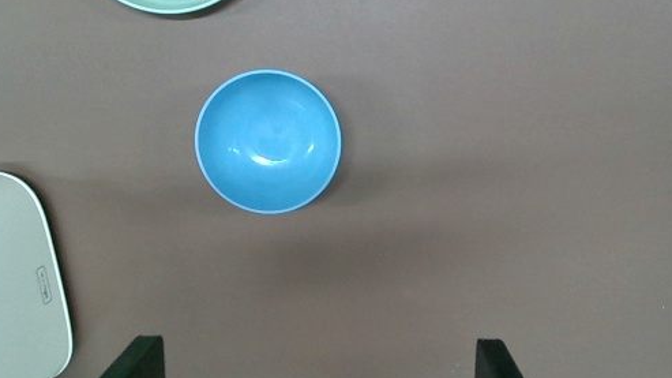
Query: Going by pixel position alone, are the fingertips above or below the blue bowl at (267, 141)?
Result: below
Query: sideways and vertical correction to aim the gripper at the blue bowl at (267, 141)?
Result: left by 7.8 centimeters, up by 4.0 centimeters
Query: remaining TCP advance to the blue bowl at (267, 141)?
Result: 36.6 centimeters
